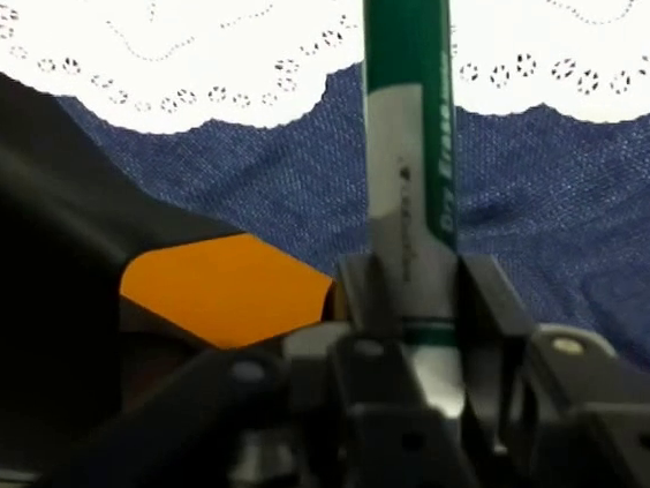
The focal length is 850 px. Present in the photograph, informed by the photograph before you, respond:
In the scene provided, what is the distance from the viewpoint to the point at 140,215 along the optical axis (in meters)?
1.099

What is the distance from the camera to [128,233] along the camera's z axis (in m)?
1.133

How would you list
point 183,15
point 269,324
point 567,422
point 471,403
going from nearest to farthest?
point 567,422
point 471,403
point 183,15
point 269,324

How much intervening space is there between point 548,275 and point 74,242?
683 millimetres

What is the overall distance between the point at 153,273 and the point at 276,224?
1.441 metres

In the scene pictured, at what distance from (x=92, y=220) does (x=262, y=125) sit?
64.0 centimetres

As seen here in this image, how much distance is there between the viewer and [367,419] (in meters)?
0.104

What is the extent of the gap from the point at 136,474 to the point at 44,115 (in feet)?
2.982

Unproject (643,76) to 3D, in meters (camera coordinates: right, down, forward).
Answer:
(0.173, -0.092, 0.474)

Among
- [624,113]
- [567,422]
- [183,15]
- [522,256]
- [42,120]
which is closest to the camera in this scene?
[567,422]

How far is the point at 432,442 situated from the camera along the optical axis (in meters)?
0.099

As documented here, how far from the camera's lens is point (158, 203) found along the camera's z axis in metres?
1.073

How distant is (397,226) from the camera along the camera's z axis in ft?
0.547

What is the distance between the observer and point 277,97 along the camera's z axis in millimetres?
508

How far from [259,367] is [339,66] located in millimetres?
385

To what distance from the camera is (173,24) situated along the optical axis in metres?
0.464

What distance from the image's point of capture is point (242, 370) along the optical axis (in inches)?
4.67

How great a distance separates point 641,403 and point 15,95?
2.971ft

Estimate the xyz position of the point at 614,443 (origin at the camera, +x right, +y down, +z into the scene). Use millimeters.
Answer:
(33, 23, 100)

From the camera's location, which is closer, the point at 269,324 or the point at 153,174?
the point at 153,174

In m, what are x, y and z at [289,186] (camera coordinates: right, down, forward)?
(-0.025, -0.040, 0.582)

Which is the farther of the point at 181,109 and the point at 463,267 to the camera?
the point at 181,109
